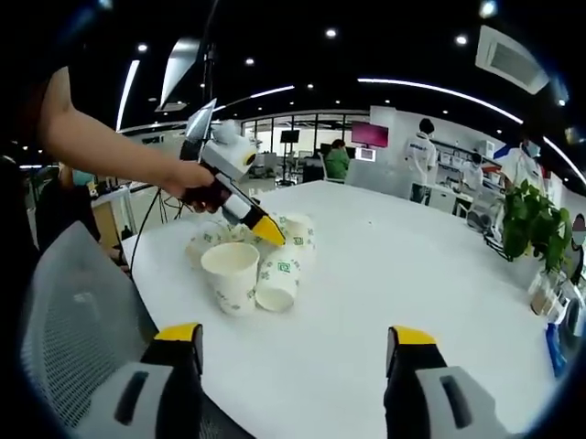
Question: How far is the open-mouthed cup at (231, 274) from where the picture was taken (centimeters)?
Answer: approximately 20.6 cm

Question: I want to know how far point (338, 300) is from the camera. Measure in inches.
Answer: approximately 11.0 in

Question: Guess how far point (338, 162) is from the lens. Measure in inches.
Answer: approximately 89.0 in

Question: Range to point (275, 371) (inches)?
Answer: approximately 6.7 in

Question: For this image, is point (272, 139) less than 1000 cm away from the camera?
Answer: yes

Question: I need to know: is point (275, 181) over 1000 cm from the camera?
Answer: no

